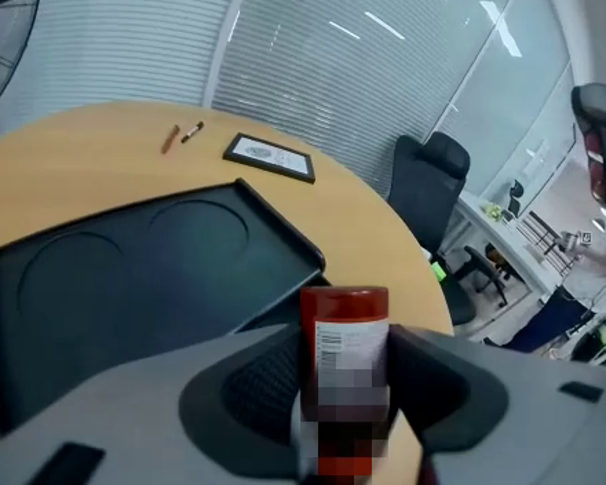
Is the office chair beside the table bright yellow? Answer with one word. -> No
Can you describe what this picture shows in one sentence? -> A gripper holds a reddish container with a white label above a wooden table in an office, with a black tray, a framed document and two pen-like items on the table.
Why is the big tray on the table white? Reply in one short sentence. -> The tray is actually black, not white.
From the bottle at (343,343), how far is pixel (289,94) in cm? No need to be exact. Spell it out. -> Eighty-eight centimetres.
